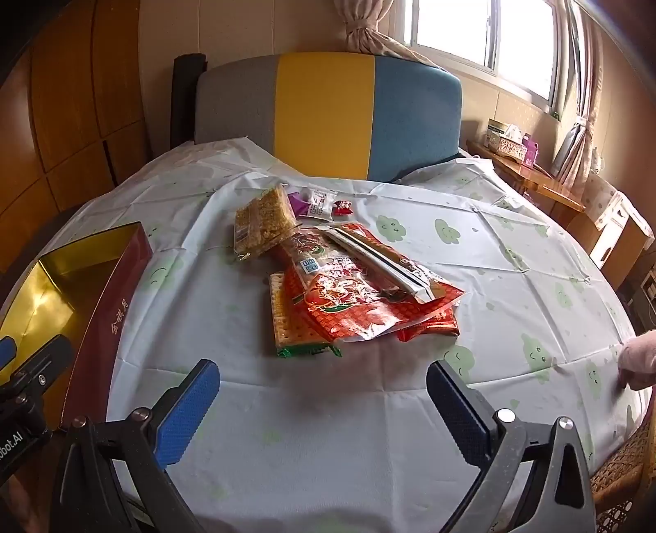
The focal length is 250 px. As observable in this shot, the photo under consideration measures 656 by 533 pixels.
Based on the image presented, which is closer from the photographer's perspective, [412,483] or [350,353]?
[412,483]

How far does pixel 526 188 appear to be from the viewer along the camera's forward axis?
0.67 m

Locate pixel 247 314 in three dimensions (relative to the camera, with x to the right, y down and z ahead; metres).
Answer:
(-0.071, 0.027, 0.231)

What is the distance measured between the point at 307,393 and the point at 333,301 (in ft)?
0.25

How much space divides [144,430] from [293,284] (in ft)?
0.58

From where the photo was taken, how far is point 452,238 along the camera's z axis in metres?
0.35

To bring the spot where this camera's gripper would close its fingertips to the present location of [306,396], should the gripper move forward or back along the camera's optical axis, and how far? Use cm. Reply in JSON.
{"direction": "forward", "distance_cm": 5.0}

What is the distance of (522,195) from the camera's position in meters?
0.68

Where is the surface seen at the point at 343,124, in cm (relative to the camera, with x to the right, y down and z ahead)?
(8.1, -61.5, 81.4)

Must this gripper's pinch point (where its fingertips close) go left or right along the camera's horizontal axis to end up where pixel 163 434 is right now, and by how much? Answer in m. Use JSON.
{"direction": "left", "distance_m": 0.050}

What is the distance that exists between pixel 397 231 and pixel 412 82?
818 mm

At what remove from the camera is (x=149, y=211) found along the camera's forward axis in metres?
0.38

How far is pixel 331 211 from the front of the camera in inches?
14.40

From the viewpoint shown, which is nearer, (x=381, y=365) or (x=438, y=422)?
(x=438, y=422)

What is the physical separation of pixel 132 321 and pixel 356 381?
0.776 feet

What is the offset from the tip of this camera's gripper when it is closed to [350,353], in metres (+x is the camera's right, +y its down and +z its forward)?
(0.023, 0.020, 0.080)

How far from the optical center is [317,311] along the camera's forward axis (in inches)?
7.38

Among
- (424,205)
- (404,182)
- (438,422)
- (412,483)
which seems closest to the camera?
(412,483)

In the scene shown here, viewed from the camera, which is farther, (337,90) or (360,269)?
(337,90)

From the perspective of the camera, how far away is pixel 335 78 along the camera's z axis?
0.71 meters

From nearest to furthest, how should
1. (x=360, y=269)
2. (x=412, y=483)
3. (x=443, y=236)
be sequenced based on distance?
1. (x=412, y=483)
2. (x=360, y=269)
3. (x=443, y=236)

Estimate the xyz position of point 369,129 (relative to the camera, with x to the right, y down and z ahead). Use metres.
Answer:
(0.180, -0.600, 0.817)

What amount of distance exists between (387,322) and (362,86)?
0.95 m

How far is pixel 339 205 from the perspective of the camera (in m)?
0.37

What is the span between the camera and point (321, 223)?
0.35 meters

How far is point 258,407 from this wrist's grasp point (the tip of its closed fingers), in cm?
8.3

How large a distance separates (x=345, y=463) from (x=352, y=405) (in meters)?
0.05
